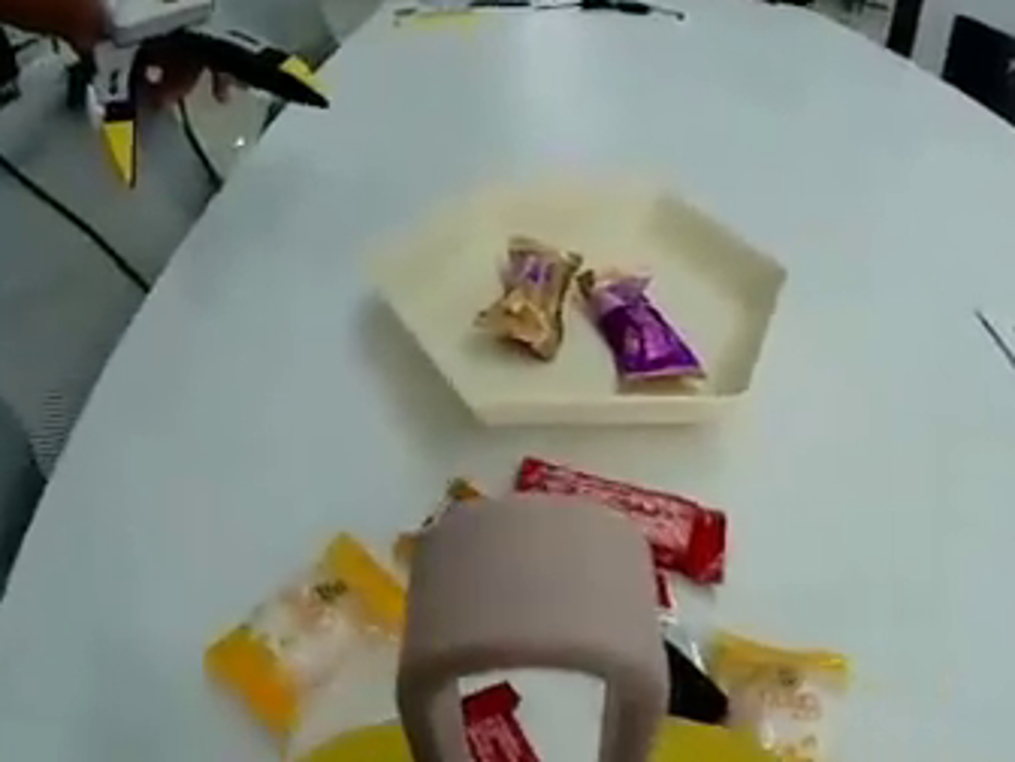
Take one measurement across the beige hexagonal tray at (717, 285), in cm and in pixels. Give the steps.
Real size ≈ 20.7 cm
Opposite edges: (388, 305), (778, 298)
Size in the image = √((778 − 388)² + (305 − 298)²) = 390 px
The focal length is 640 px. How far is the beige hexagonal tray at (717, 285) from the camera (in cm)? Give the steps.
Depth = focal length × real size / size in the image = 640 × 20.7 / 390 = 34.0 cm
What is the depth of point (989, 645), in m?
0.21
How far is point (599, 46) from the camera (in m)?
0.81
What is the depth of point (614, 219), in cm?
39.5
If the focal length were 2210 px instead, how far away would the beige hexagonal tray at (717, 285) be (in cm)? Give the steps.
Depth = focal length × real size / size in the image = 2210 × 20.7 / 390 = 117.3 cm
